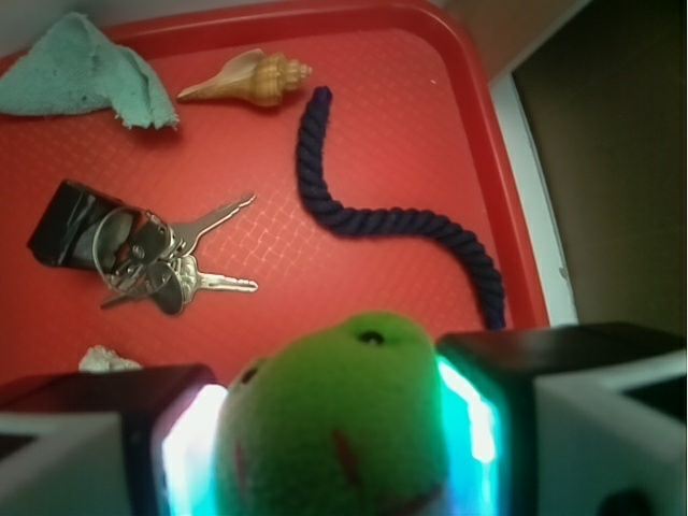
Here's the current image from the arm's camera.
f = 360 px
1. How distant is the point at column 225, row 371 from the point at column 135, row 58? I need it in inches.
7.4 inches
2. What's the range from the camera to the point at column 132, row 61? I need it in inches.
7.6 inches
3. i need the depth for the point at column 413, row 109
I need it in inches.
9.4 inches
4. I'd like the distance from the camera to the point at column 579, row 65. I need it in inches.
8.1 inches
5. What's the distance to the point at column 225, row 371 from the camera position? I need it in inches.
8.2 inches
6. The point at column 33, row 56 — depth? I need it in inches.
7.3 inches
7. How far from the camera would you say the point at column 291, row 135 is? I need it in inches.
8.9 inches
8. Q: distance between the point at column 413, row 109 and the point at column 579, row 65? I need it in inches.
4.2 inches
